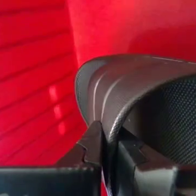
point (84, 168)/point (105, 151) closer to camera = point (84, 168)
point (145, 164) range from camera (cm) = 6
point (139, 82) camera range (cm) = 9
